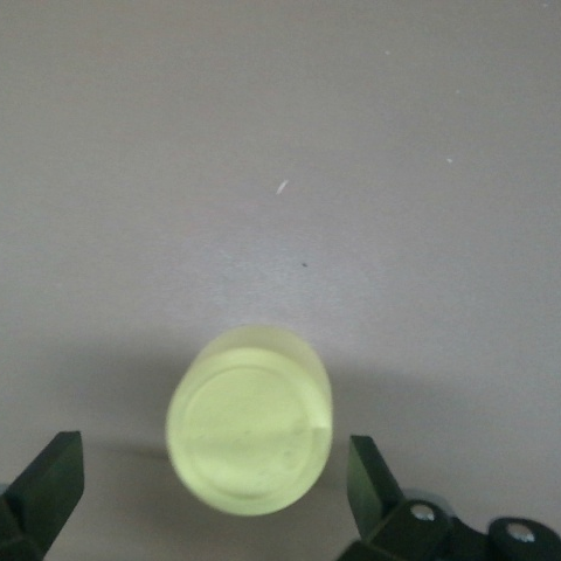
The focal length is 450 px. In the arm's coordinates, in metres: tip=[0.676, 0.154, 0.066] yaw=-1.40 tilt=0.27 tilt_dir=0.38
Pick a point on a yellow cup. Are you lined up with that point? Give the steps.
Yellow cup: at (249, 421)
Going straight down, the gripper lands at: (219, 446)
Gap right in the image ≈ 0.012 m
Gap up in the image ≈ 0.011 m
Image right, in the arm's axes = (cos(yaw), sin(yaw)) = (cos(-1.40), sin(-1.40)) = (0.170, -0.985)
Image up, in the arm's axes = (-sin(yaw), cos(yaw)) = (0.985, 0.170)
Move = gap right × image right + gap up × image up = 0.012 × (0.170, -0.985) + 0.011 × (0.985, 0.170) = (0.013, -0.010) m
New position = tip + move = (0.676, 0.154) + (0.013, -0.010) = (0.689, 0.144) m
Length of the move = √(0.013² + (-0.010)²) = 0.016 m
Lined up (within 0.02 m)? 0.016 < 0.02, so yes
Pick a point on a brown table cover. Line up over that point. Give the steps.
Brown table cover: at (247, 139)
Going straight down, the gripper lands at: (219, 446)
Gap right in the image ≈ 0.009 m
Gap up in the image ≈ 0.149 m
Image right, in the arm's axes = (cos(yaw), sin(yaw)) = (cos(-1.40), sin(-1.40)) = (0.170, -0.985)
Image up, in the arm's axes = (-sin(yaw), cos(yaw)) = (0.985, 0.170)
Move = gap right × image right + gap up × image up = 0.009 × (0.170, -0.985) + 0.149 × (0.985, 0.170) = (0.148, 0.016) m
New position = tip + move = (0.676, 0.154) + (0.148, 0.016) = (0.824, 0.170) m
Length of the move = √(0.148² + 0.016²) = 0.149 m
Lined up to begin with (within 0.02 m)? 0.149 ≥ 0.02, so no
